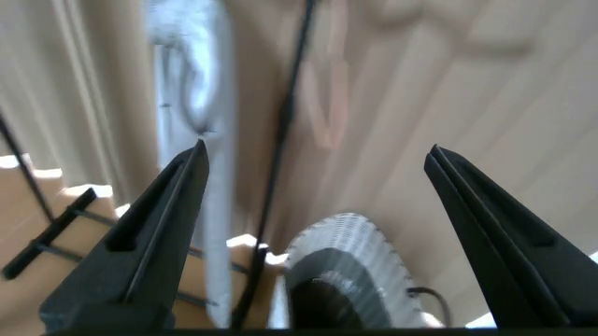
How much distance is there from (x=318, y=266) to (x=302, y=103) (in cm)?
53.5

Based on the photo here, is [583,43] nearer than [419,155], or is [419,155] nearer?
[583,43]

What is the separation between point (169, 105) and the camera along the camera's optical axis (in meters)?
0.32

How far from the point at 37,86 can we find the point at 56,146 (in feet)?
0.76

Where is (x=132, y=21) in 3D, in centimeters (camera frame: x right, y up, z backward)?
(-34.3, 30.5, -61.6)

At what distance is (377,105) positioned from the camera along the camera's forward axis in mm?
635

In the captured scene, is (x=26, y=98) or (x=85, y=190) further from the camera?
(x=85, y=190)

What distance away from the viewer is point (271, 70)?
664 millimetres

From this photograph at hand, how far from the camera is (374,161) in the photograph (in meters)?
0.73

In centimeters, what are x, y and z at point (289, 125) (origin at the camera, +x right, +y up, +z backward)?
(-1.6, 7.8, -54.7)

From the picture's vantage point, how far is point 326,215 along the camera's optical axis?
3.000 feet

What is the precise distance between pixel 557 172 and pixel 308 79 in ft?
1.85

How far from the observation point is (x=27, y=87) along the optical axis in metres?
0.84

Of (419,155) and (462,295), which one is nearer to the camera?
(419,155)

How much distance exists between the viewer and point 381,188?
0.78 metres

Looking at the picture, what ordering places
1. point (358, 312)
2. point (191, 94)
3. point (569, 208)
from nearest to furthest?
1. point (191, 94)
2. point (569, 208)
3. point (358, 312)

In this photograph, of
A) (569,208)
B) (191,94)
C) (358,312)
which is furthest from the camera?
(358,312)

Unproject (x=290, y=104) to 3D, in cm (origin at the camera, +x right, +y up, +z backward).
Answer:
(-1.3, 10.9, -51.0)

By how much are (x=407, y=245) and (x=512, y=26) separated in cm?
62.6

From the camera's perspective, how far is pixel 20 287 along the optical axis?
940 mm

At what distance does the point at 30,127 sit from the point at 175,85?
3.058ft

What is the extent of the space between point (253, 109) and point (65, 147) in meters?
0.73

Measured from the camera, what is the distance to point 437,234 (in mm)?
844
